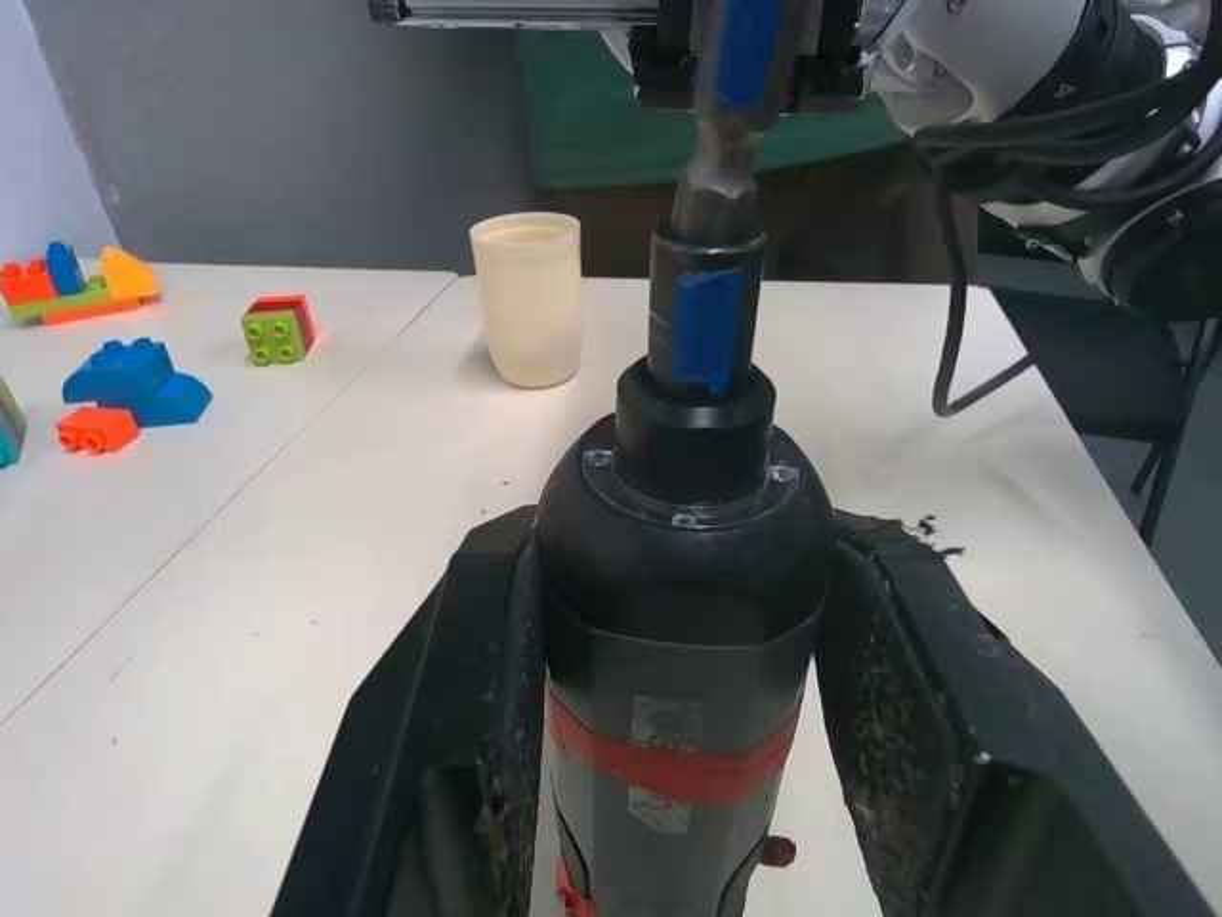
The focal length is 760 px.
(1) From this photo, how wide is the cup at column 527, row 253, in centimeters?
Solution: 5.5
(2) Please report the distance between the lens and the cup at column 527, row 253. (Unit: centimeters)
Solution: 40.0
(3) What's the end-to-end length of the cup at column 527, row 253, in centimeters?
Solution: 10.0
